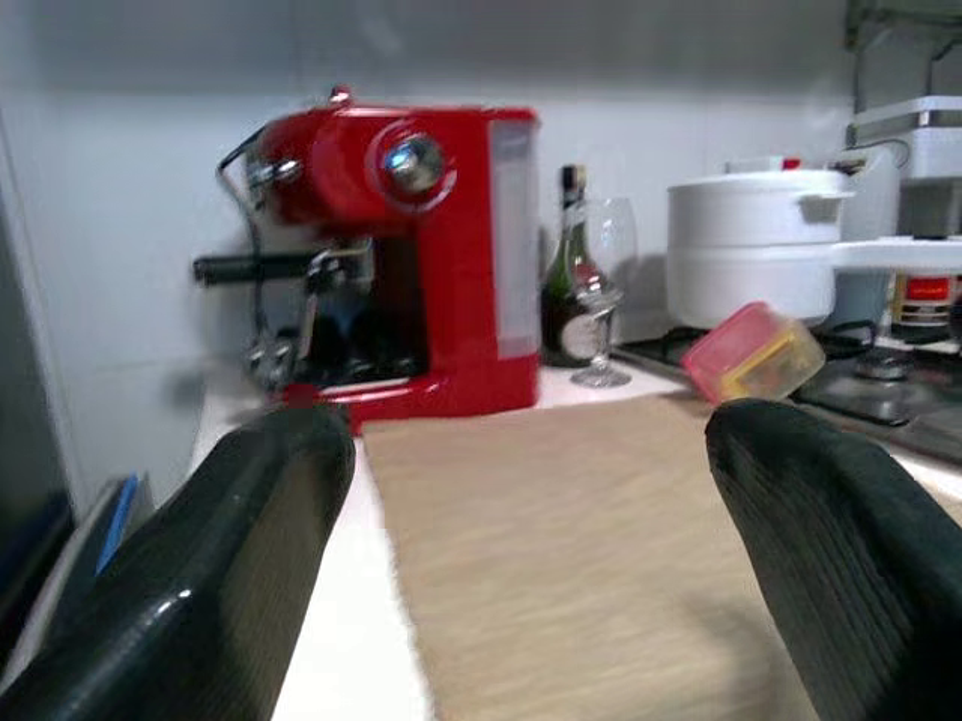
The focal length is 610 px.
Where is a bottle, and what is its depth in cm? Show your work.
Position in the image: (568, 344)
Opposite edges: (566, 367), (578, 166)
Size in pixels = sqrt((578 - 566)^2 + (367 - 166)^2) = 201 px
Actual size: about 23.2 cm
Distance from the camera = focal length * actual size / size in pixels = 610 * 23.2 / 201 = 70.4 cm
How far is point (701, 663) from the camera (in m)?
0.239
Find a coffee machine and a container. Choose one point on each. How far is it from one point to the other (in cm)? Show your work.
Coffee machine: at (412, 202), depth: about 49.6 cm
Container: at (759, 353), depth: about 49.6 cm
Offset across the image: about 31.0 cm
Depth offset = 49.6 - 49.6 = 0.0 cm
Distance = sqrt(offset across the image^2 + depth offset^2) = sqrt(31.0^2 + 0.0^2) = 31.0 cm
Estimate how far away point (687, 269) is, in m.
0.682
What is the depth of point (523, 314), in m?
0.564
